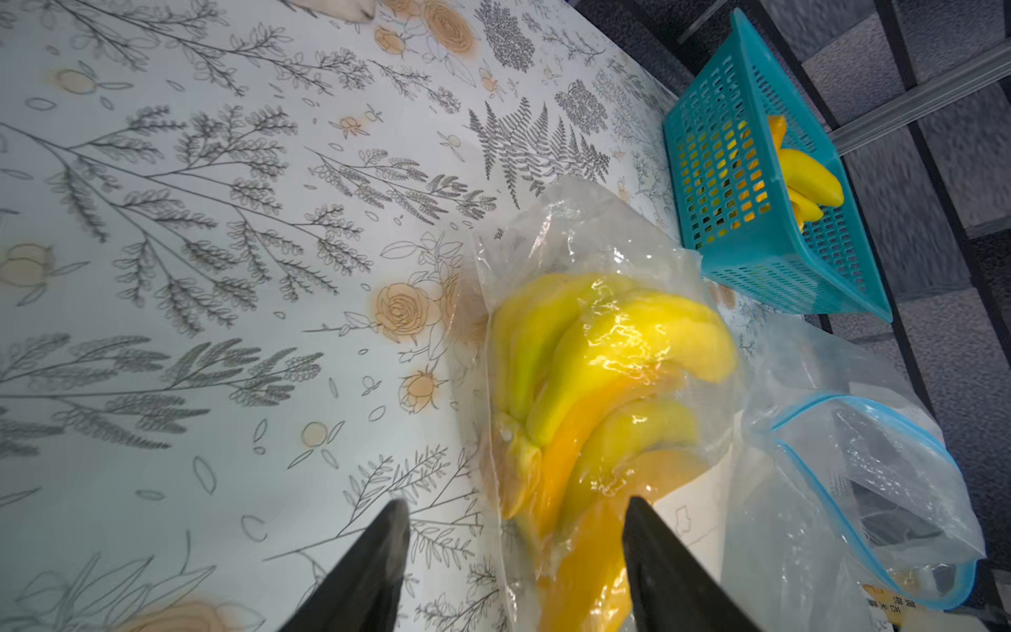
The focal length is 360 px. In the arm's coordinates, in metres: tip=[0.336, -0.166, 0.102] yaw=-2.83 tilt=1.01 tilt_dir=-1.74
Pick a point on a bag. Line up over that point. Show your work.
Bag: at (612, 347)
Spot straight below the gripper: (397, 494)
Gap right in the picture ≈ 0.055 m
Gap up in the picture ≈ 0.055 m
Picture right, in the arm's axes = (cos(yaw), sin(yaw)) = (cos(-2.83), sin(-2.83)) = (-0.952, -0.307)
Picture up, in the arm's axes = (-sin(yaw), cos(yaw)) = (0.307, -0.952)
Move = gap right * picture right + gap up * picture up = 0.055 * (-0.952, -0.307) + 0.055 * (0.307, -0.952) = (-0.035, -0.069) m
Goal = tip + move = (0.336, -0.166) + (-0.035, -0.069) = (0.301, -0.235) m
Length of the move = sqrt((-0.035)^2 + (-0.069)^2) = 0.077 m
Lined up already (within 0.02 m)? 0.077 >= 0.02, so no
